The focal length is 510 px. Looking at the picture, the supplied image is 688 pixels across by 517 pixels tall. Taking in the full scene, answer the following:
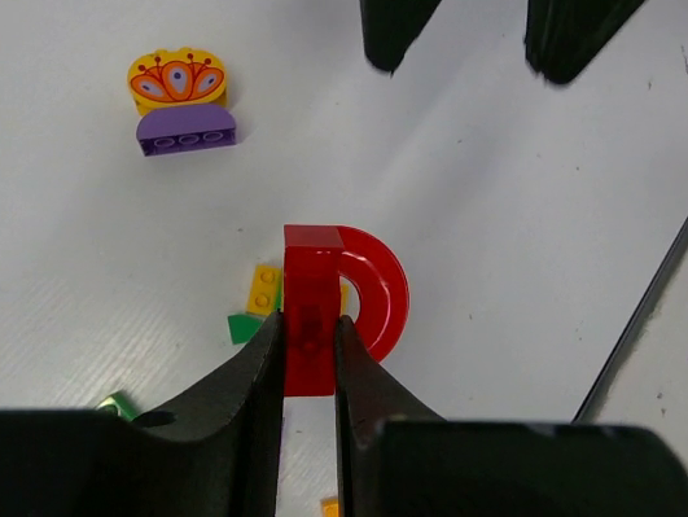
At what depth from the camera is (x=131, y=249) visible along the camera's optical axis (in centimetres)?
33.4

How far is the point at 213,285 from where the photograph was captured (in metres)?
0.34

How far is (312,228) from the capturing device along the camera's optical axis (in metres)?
0.15

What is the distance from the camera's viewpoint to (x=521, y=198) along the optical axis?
0.40 metres

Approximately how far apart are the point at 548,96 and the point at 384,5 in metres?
0.29

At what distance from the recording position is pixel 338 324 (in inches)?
5.29

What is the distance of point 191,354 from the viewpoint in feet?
1.09

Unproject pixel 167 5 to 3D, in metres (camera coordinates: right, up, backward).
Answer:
(-0.129, 0.186, -0.368)

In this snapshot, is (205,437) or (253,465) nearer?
(205,437)

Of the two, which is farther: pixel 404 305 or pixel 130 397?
pixel 130 397

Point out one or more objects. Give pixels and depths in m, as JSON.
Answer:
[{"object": "red arch lego", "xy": [336, 289], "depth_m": 0.141}, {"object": "purple arch lego", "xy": [185, 131], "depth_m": 0.324}, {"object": "yellow flower lego", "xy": [178, 79], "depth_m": 0.328}]

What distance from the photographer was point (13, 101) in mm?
333

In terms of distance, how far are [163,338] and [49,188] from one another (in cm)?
12.5

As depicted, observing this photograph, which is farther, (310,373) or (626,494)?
(310,373)

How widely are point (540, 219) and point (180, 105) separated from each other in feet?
0.93

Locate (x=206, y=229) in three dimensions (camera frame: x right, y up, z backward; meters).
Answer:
(-0.095, 0.020, -0.347)

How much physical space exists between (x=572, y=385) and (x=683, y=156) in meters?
0.23

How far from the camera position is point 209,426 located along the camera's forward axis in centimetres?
7.0
